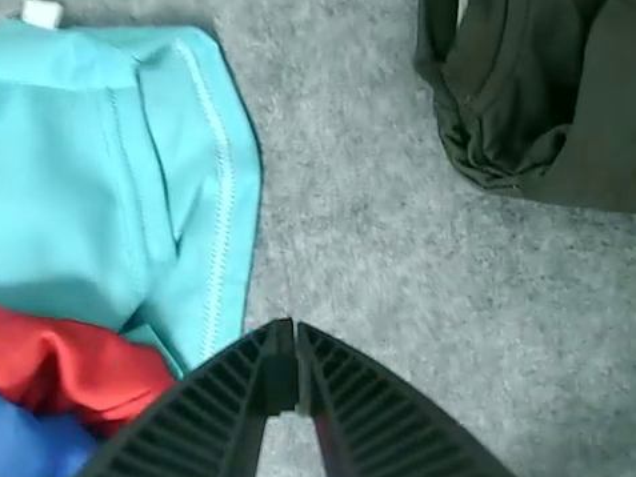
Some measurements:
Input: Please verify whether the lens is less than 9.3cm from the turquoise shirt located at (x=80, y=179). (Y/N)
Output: N.
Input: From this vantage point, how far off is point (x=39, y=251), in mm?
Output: About 213mm.
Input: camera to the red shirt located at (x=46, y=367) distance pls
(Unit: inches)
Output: About 7.8in.
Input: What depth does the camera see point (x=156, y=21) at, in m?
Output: About 0.205m.
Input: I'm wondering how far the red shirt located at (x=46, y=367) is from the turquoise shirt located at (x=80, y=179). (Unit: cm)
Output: About 6.4cm.
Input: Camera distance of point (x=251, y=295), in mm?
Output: About 234mm.
